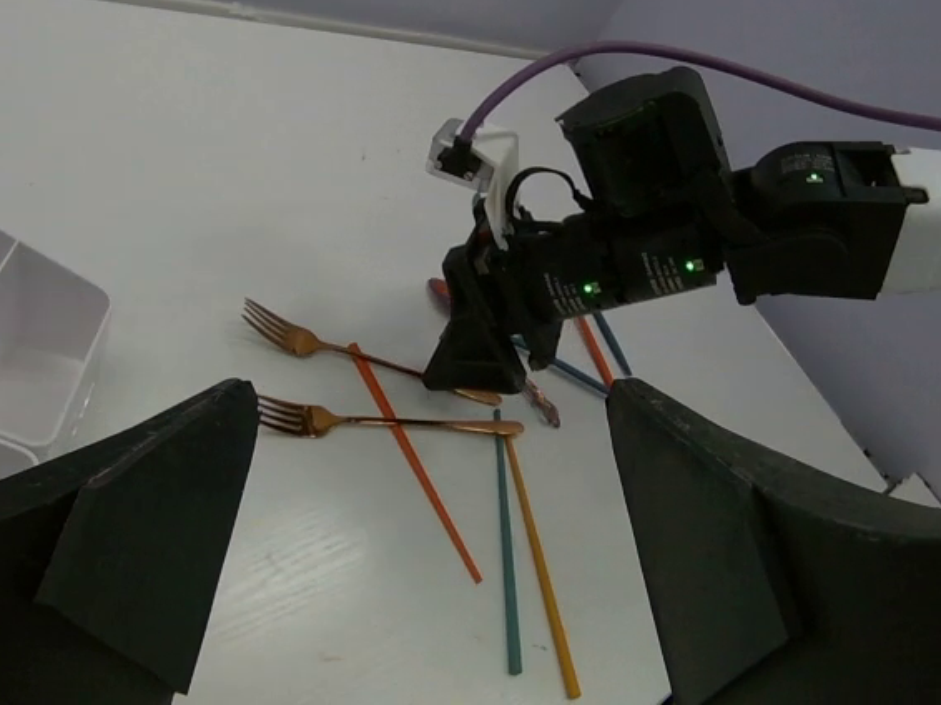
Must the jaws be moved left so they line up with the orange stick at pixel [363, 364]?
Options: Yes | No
Yes
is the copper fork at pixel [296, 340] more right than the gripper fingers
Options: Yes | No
No
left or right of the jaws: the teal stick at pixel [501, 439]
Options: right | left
right
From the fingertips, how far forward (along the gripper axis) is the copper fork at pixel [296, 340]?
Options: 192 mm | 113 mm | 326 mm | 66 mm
192 mm
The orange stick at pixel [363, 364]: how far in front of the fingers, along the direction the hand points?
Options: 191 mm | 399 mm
191 mm
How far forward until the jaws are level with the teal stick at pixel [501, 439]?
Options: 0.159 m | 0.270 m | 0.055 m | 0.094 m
0.159 m
